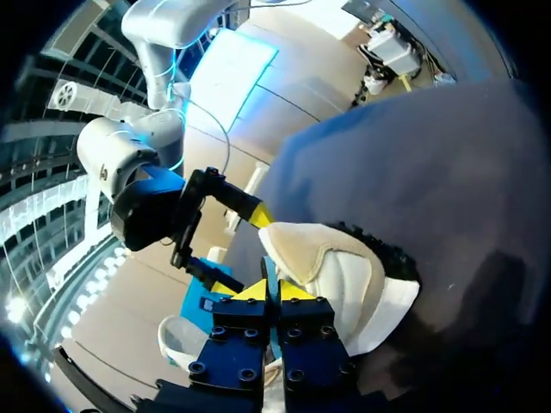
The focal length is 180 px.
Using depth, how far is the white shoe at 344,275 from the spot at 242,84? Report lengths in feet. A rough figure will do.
6 feet
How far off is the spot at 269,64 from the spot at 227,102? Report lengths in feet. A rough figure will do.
2 feet
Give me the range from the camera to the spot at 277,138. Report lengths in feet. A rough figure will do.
7 feet
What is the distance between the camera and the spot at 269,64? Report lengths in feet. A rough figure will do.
4 feet
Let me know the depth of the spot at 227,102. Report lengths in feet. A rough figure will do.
5 feet
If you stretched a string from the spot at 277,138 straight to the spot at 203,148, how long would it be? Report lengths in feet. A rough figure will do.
3 feet
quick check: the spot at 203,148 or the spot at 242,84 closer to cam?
The spot at 242,84
